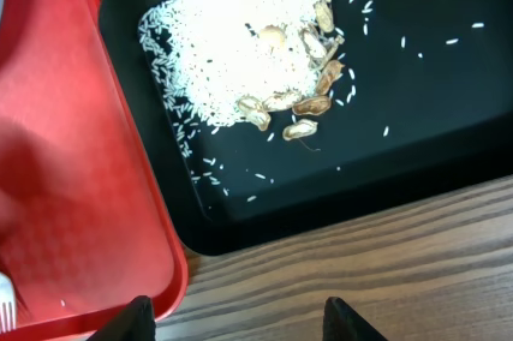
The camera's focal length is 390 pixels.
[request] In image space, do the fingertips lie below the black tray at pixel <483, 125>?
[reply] Yes.
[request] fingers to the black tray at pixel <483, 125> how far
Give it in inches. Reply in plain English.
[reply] The gap from the gripper tips to the black tray at pixel <483, 125> is around 9 inches.
